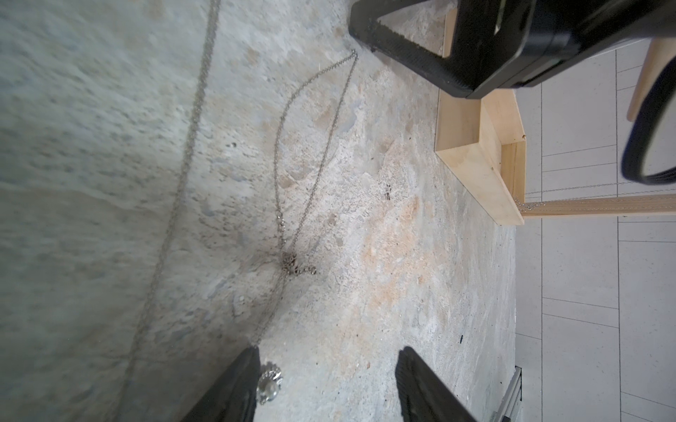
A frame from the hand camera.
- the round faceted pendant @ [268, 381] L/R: left
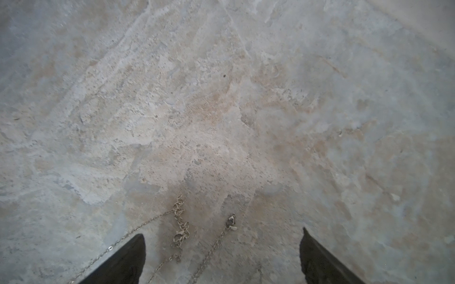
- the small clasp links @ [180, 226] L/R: left
